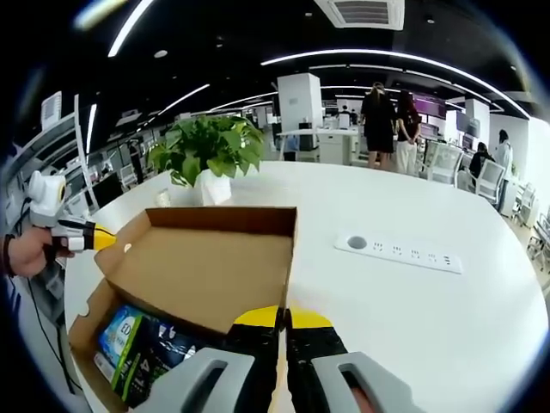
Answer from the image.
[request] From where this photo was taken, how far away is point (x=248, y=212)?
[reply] about 9.5in
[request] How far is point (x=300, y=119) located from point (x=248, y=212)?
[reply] about 201.0in
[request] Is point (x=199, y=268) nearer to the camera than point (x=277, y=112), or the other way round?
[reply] point (x=199, y=268)
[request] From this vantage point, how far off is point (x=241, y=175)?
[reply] about 33.0in
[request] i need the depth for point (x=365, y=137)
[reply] about 86.3in
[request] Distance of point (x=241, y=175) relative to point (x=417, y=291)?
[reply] about 32.3in
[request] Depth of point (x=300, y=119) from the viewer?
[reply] about 175.4in
